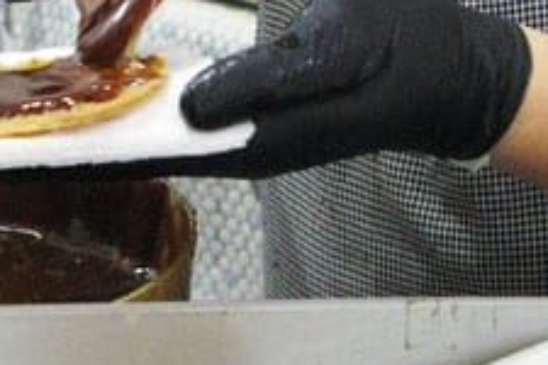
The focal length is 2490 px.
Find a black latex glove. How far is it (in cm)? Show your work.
Pixel: (368, 79)
Edges: (183, 113), (529, 49)
Size in the image = √((529 - 183)² + (113 - 49)²) = 352 px
Real size ≈ 16.0 cm
Depth = focal length × real size / size in the image = 2490 × 16.0 / 352 = 113.2 cm
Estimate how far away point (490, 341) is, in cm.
118.1
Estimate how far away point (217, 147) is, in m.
1.12
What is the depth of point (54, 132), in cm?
112.5
